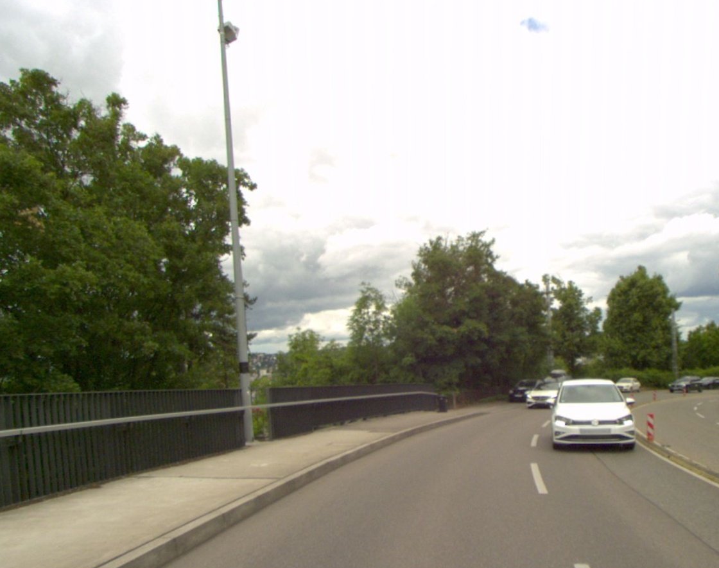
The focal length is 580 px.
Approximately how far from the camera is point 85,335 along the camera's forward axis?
44.2 ft

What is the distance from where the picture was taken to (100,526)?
21.0 ft

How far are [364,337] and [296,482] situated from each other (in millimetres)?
24191

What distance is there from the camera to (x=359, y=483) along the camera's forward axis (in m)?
9.41

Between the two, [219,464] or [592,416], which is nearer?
[219,464]

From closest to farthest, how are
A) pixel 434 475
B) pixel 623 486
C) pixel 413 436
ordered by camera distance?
pixel 623 486 < pixel 434 475 < pixel 413 436

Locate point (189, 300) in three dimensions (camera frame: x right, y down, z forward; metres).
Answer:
(-4.14, 0.51, 15.50)

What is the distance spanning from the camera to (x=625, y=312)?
65.2m

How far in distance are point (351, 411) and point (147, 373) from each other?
6275 millimetres

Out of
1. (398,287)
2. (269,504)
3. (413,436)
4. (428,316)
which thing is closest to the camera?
(269,504)

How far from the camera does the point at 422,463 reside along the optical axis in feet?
37.7

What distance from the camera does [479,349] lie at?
33.7 m

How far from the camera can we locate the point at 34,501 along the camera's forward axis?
736 centimetres

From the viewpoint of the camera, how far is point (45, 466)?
300 inches

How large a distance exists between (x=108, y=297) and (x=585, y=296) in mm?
50490

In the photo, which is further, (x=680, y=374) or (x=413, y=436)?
(x=680, y=374)

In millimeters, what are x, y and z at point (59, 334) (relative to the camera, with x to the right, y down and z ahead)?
(-5509, 1037, 11772)

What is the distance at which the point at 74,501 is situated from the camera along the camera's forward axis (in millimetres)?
7887

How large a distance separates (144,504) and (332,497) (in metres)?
2.49

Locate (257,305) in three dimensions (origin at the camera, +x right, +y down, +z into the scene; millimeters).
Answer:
(-3570, 895, 22167)

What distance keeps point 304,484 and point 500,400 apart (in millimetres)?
30412

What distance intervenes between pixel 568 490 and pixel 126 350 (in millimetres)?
12060

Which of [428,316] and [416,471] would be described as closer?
[416,471]
